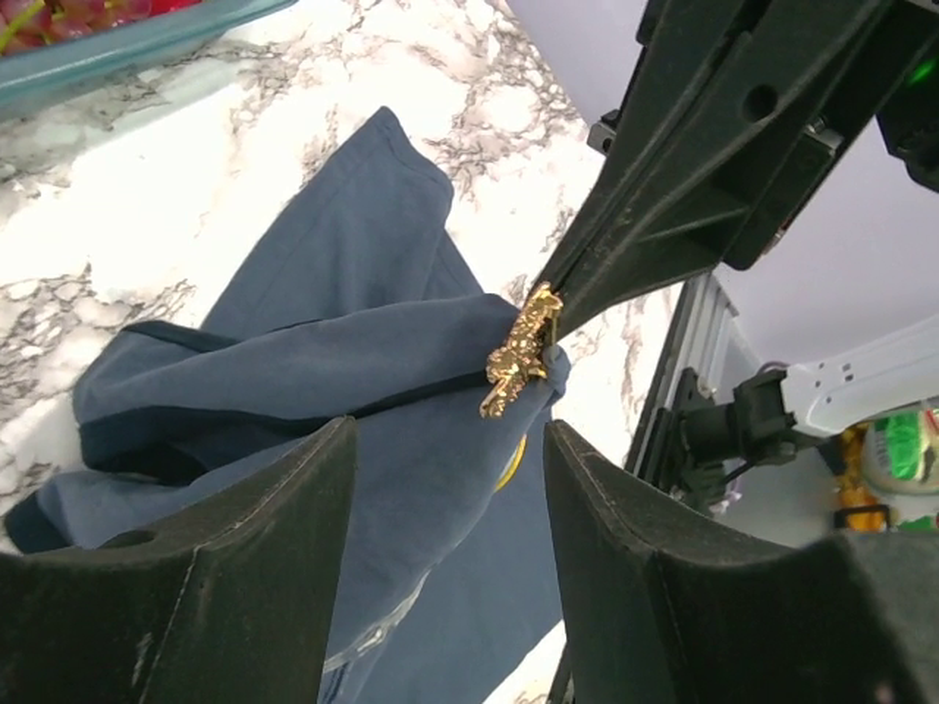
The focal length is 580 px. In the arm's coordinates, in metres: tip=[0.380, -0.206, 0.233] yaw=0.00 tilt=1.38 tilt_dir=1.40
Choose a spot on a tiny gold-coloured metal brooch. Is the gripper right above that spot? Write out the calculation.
Tiny gold-coloured metal brooch: pixel (517, 363)
Spot straight below the gripper: (185, 528)
Offset right in the image ≈ 0.009 m
Offset up in the image ≈ 0.017 m
Image right, in the arm's axes = (cos(yaw), sin(yaw)) = (cos(0.00), sin(0.00)) = (1.000, 0.000)
Image up, in the arm's axes = (-sin(yaw), cos(yaw)) = (0.000, 1.000)
Move = offset right · image right + offset up · image up = 0.009 · (1.000, 0.000) + 0.017 · (0.000, 1.000) = (0.009, 0.017) m
Goal = tip + move = (0.380, -0.206) + (0.009, 0.017) = (0.389, -0.189) m
Distance to move = √(0.009² + 0.017²) = 0.019 m
Lined up (within 0.02 m)? 0.019 < 0.02, so yes
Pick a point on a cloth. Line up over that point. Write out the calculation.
Cloth: pixel (370, 319)
Spot straight below the gripper: (185, 528)
Offset right in the image ≈ -0.005 m, ignoring height (the point only appears right of the landing spot because of the viewpoint)
Offset up in the image ≈ 0.047 m
Image right, in the arm's axes = (cos(yaw), sin(yaw)) = (cos(0.00), sin(0.00)) = (1.000, 0.000)
Image up, in the arm's axes = (-sin(yaw), cos(yaw)) = (0.000, 1.000)
Move = offset right · image right + offset up · image up = -0.005 · (1.000, 0.000) + 0.047 · (0.000, 1.000) = (-0.005, 0.047) m
Goal = tip + move = (0.380, -0.206) + (-0.005, 0.047) = (0.375, -0.159) m
Distance to move = √((-0.005)² + 0.047²) = 0.047 m
Lined up before the move (within 0.02 m)? 0.047 ≥ 0.02, so no
